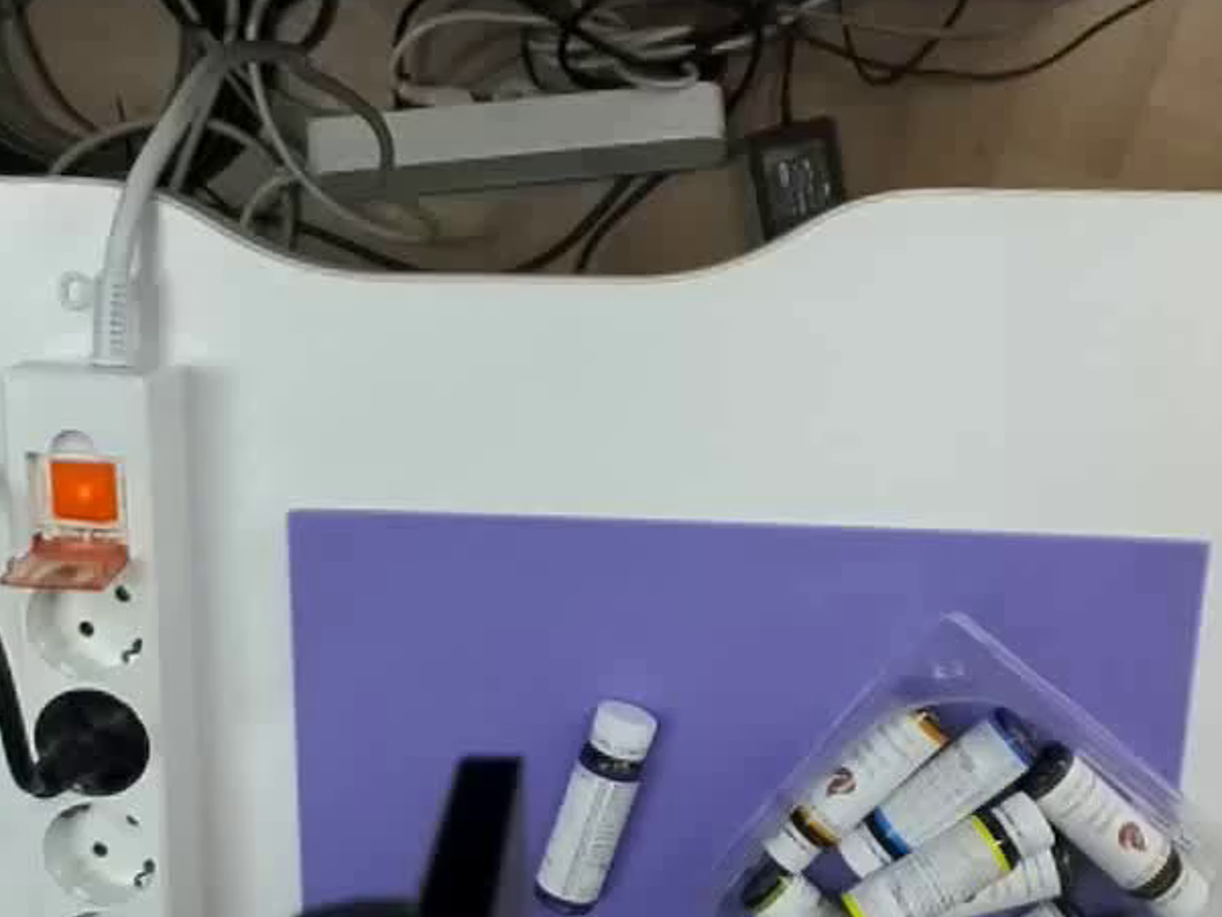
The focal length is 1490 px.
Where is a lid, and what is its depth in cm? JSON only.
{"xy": [623, 726], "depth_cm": 52.4}
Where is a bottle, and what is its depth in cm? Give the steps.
Position in the image: (596, 802)
Endpoints: (560, 912), (630, 703)
Span in pixels = sqrt((630 - 560)^2 + (912 - 703)^2) = 220 px
Physical span ≈ 8.1 cm
Distance = focal length * physical span / span in pixels = 1490 * 8.1 / 220 = 54.9 cm
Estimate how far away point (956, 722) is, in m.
0.534
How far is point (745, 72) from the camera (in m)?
1.395
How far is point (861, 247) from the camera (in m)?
0.499
